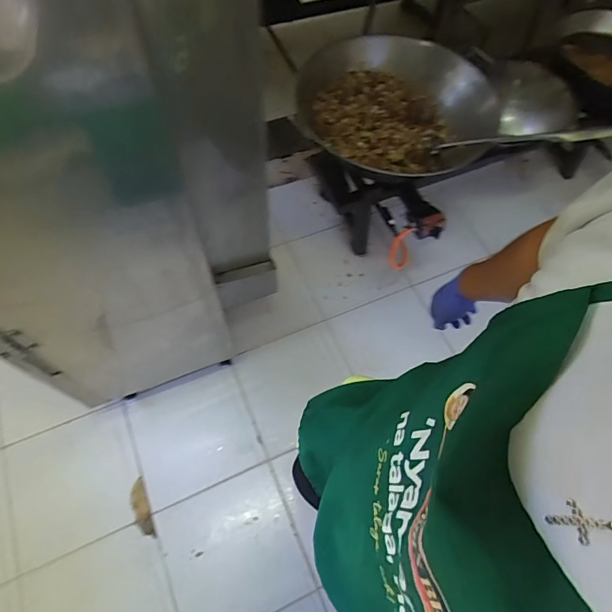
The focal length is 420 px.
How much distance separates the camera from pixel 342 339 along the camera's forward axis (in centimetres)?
158.7

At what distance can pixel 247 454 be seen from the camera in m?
1.400

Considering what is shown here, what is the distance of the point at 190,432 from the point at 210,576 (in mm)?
432

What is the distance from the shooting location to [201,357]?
134.1cm

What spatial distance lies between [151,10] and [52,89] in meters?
0.631

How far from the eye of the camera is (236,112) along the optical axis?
4.646ft

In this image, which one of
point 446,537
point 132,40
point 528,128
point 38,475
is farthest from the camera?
point 528,128

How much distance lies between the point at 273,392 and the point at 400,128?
0.995 m

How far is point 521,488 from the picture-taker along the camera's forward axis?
0.832 ft

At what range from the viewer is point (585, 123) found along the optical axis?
1680 millimetres

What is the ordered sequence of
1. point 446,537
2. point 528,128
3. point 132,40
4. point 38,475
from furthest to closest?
point 528,128
point 38,475
point 132,40
point 446,537

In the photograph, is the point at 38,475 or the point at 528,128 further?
the point at 528,128

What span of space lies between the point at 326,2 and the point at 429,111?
122.8 cm

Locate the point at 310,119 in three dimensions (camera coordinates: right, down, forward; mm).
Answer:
(14, -600, 1338)

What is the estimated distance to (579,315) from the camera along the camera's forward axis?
0.250 metres

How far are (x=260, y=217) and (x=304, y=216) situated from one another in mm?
205

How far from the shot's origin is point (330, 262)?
1.729 metres

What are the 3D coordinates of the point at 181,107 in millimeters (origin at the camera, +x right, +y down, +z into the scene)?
(-423, -670, 1410)

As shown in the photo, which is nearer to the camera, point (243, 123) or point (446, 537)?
point (446, 537)

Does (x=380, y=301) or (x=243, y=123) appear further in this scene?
(x=380, y=301)

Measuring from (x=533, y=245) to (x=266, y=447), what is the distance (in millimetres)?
1112

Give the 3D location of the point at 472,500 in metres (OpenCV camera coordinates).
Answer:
(0.098, 0.115, 0.246)

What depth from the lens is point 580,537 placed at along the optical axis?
221 mm
